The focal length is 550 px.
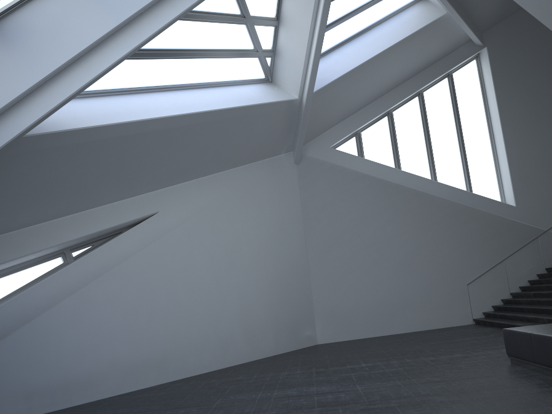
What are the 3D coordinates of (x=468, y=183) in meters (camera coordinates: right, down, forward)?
(6.72, -0.82, 19.04)

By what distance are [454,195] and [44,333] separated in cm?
1364

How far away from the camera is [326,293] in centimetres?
1664

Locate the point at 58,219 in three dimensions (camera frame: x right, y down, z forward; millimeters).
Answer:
(-4100, 238, 10264)

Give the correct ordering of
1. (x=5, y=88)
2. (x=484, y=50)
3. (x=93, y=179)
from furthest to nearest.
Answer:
(x=484, y=50)
(x=93, y=179)
(x=5, y=88)

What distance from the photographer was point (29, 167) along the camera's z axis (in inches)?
354

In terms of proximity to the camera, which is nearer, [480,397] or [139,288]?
[480,397]

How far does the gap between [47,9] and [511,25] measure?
683 inches

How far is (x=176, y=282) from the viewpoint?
12023 millimetres

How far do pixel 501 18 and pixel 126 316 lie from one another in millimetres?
16949

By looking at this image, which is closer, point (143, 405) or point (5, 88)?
point (5, 88)

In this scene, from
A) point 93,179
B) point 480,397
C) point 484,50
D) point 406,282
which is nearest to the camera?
point 480,397

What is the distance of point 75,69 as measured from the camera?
845 cm

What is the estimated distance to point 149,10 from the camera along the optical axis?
9.06m

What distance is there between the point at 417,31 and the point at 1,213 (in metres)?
13.2

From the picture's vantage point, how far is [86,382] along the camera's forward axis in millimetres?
9730

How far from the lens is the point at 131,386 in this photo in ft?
34.5

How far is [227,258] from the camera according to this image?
535 inches

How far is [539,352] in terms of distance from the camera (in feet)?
25.2

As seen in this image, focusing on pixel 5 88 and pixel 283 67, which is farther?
pixel 283 67

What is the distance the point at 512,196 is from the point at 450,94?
423cm

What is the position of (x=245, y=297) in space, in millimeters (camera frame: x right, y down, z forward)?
(-778, 2318, 13904)

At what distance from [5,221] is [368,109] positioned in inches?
483
